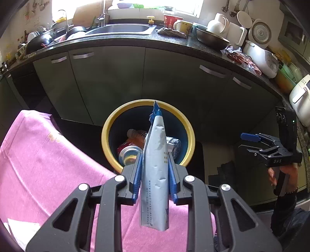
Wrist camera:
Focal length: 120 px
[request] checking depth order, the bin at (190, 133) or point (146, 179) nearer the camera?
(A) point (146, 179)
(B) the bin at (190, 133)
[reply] A
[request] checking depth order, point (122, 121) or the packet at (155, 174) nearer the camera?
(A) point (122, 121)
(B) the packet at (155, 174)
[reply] B
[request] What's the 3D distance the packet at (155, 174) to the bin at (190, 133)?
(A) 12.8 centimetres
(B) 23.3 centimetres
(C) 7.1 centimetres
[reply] B
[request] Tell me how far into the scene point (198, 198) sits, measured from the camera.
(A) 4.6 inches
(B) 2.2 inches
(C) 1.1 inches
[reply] B
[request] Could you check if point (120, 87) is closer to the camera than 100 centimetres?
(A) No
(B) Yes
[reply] B
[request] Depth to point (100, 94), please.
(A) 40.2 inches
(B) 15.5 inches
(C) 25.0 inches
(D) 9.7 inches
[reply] C
